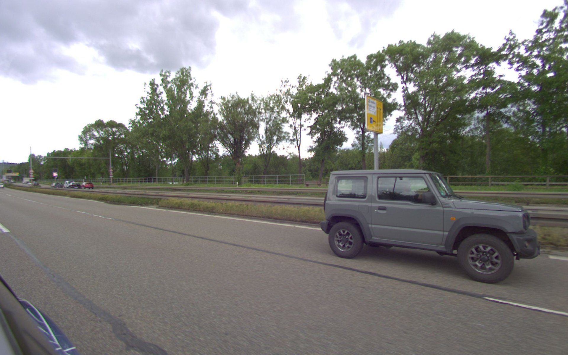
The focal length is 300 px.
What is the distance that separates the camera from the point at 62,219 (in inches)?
502

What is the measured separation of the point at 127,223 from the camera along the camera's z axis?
35.7ft

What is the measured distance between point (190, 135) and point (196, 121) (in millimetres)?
2205

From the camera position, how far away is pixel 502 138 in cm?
3043

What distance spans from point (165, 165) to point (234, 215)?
5487cm

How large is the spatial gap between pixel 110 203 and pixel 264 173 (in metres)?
23.4

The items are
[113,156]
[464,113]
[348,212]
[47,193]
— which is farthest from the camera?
[113,156]

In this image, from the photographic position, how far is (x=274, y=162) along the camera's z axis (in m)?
46.5

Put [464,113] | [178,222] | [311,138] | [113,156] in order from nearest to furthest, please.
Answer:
[178,222], [464,113], [311,138], [113,156]

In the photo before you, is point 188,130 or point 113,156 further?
point 113,156

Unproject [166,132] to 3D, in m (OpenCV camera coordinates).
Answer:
(-14.54, -5.49, 37.89)

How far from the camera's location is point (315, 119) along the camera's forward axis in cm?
3505

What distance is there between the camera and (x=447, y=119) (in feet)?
93.5

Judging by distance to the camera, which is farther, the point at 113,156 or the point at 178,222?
the point at 113,156

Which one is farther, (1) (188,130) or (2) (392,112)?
(1) (188,130)

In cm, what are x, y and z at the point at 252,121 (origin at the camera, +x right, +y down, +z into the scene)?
(-325, -643, 3524)

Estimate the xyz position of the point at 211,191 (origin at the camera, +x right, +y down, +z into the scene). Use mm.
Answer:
(-8663, 1846, 37416)

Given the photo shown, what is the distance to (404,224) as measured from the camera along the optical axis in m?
5.34

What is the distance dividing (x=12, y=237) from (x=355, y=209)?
925 cm

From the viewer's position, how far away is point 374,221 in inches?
211

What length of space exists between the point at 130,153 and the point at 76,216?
6581cm

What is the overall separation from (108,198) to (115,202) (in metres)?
1.96

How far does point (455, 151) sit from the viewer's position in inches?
1179
